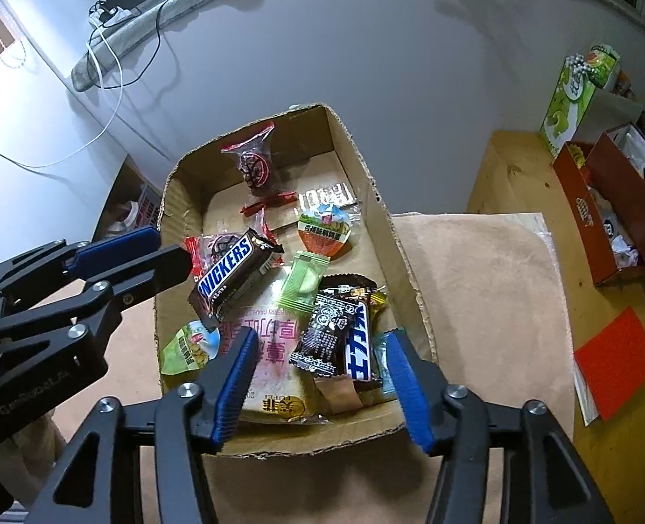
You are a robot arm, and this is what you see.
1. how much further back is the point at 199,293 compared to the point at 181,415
roughly 0.130 metres
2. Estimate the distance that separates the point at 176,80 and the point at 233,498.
roughly 0.689 metres
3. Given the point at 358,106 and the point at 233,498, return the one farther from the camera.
the point at 358,106
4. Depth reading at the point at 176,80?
roughly 0.459 metres
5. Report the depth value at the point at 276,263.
roughly 0.204 metres
